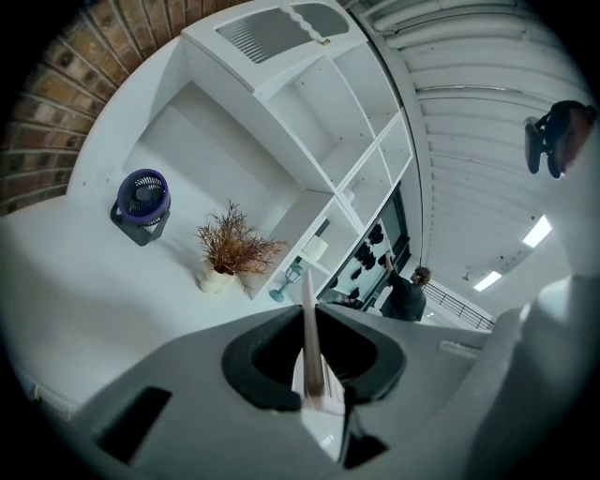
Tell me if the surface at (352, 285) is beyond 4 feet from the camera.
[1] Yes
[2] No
[1]
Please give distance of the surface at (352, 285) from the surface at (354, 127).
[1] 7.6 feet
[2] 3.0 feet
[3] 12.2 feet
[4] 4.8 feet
[1]
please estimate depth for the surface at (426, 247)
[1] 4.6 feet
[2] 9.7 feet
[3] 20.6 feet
[2]
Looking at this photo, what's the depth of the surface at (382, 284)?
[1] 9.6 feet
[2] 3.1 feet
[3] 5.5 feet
[1]
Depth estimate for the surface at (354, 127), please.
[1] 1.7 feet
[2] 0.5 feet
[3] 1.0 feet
[1]
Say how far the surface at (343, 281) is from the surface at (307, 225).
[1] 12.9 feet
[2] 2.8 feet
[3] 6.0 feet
[3]
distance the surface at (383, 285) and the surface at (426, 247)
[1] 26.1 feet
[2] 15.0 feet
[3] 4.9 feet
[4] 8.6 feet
[3]
